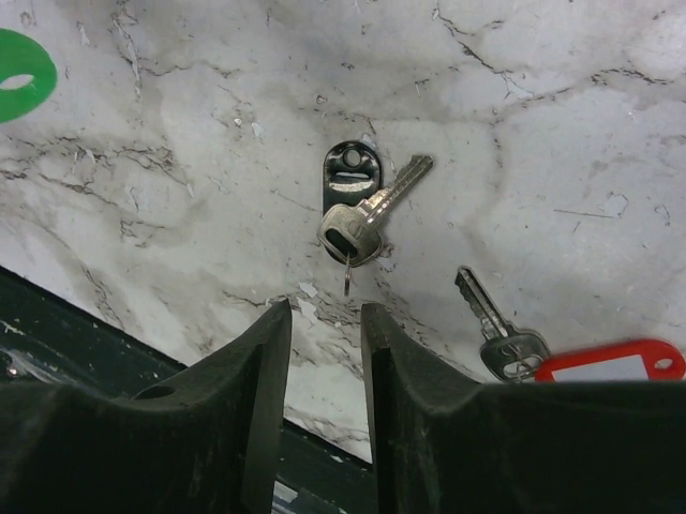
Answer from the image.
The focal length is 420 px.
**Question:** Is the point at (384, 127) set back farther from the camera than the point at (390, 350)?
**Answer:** Yes.

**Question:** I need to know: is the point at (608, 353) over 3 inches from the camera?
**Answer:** Yes.

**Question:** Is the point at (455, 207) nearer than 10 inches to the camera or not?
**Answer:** Yes.

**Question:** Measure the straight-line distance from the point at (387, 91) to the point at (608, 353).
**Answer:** 4.7 inches.

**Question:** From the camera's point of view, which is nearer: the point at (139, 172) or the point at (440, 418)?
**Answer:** The point at (440, 418).

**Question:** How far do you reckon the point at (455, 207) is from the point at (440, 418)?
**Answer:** 4.5 inches.

